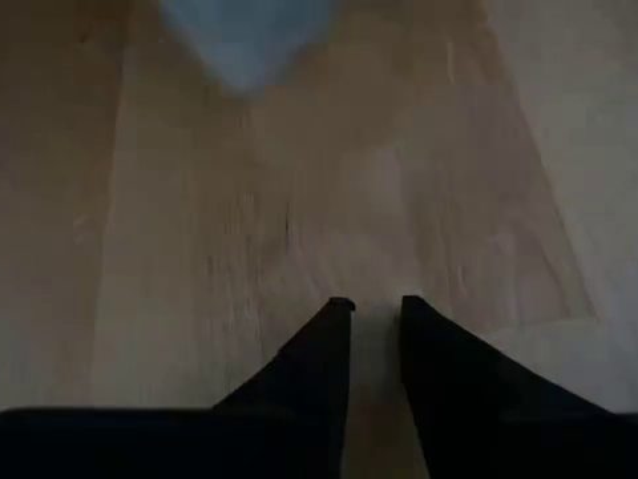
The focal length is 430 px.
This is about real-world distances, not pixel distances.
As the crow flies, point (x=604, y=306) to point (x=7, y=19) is 21.6 centimetres.
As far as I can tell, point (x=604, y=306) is 10.7 centimetres from the camera.
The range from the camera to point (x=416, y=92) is 13.7 centimetres.
